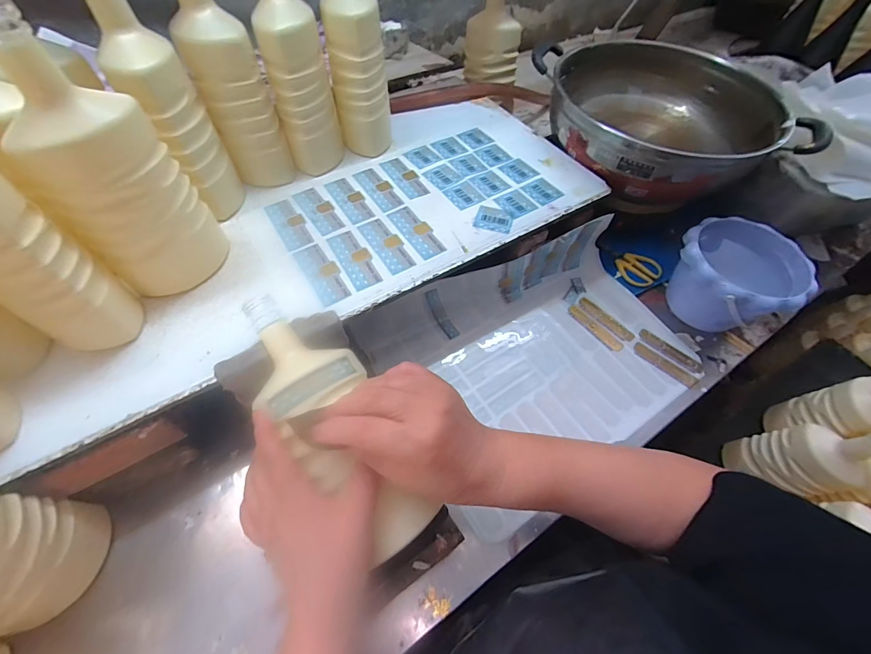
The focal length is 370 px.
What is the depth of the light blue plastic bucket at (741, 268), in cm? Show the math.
Endpoints: (665, 289), (818, 289)
Physical span ≈ 22.1 cm
Span in the image = 818 - 665 = 153 px
Depth = focal length · physical span / span in the image = 370 · 22.1 / 153 = 53.4 cm
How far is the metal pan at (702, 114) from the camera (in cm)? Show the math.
Endpoints: (551, 129), (831, 129)
Physical span ≈ 43.1 cm
Span in the image = 831 - 551 = 280 px
Depth = focal length · physical span / span in the image = 370 · 43.1 / 280 = 57.0 cm
